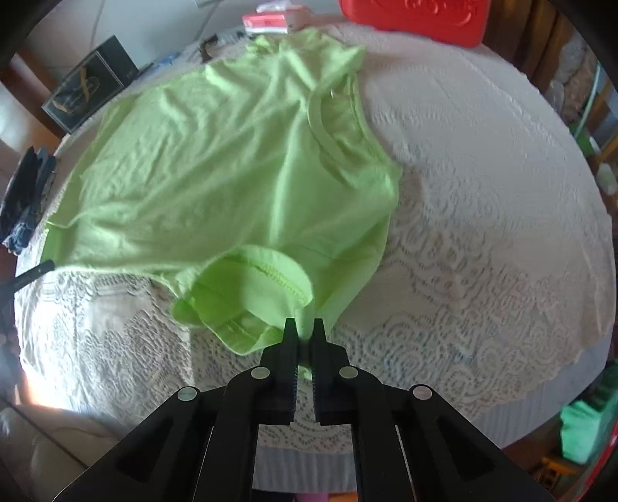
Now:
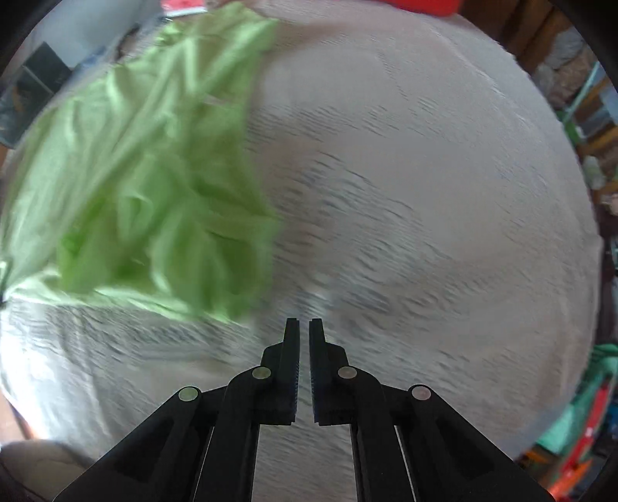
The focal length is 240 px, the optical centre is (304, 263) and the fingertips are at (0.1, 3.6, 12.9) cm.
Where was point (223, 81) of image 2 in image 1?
[337, 85]
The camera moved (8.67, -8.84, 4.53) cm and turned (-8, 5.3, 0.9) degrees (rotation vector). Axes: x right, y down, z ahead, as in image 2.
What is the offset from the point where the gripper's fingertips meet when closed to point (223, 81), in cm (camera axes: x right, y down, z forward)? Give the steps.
Match in image 1: (337, 85)
Lens distortion: too large to triangulate
Estimated depth: about 15.4 cm
Right of the camera: about -7.0 cm
Down from the camera: about -15.9 cm
Offset = (right, down, depth) - fingertips = (-7.0, -15.9, 15.4) - (0.1, 3.6, 12.9) = (-7.1, -19.5, 2.5) cm
Between the fingers? no
